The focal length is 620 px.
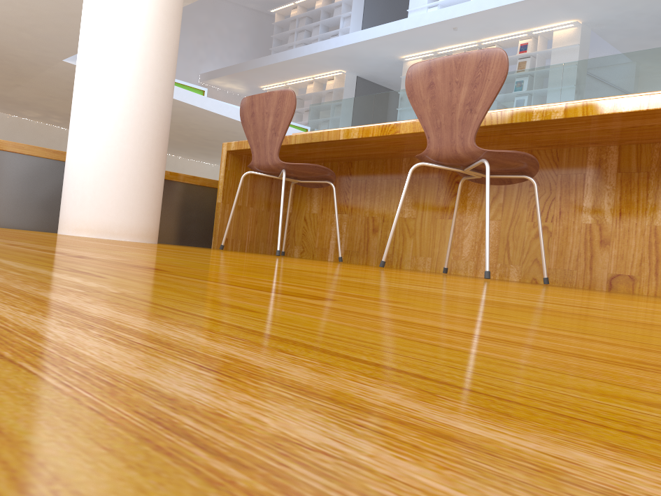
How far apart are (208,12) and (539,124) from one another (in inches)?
607

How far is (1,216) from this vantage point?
9.55ft

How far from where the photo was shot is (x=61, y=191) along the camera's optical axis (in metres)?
3.09

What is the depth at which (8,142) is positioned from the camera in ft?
9.52

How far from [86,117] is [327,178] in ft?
3.48

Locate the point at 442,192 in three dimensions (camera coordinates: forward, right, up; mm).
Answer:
(2923, 527, 264)

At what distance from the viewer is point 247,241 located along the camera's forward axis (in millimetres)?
3591

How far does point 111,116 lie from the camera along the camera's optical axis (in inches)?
102

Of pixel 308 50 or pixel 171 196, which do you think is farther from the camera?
pixel 308 50

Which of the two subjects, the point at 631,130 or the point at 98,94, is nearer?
the point at 631,130

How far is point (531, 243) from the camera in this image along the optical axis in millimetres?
2575

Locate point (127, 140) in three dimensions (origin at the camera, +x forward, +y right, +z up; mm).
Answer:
(2618, -860, 454)

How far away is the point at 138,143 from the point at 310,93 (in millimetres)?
12224

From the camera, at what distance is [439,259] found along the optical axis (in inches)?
114

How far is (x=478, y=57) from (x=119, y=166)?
154 cm

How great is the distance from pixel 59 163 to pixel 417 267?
72.7 inches

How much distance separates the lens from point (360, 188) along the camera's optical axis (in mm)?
3311

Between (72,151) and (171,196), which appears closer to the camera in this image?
(72,151)

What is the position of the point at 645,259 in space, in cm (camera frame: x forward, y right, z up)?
(225, 114, -4)

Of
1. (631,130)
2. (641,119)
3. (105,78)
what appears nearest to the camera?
(641,119)

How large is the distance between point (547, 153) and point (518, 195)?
0.21 m

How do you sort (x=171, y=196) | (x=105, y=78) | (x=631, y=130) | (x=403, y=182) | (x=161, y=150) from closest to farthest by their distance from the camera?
1. (x=631, y=130)
2. (x=105, y=78)
3. (x=161, y=150)
4. (x=403, y=182)
5. (x=171, y=196)

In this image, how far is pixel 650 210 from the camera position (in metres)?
2.25
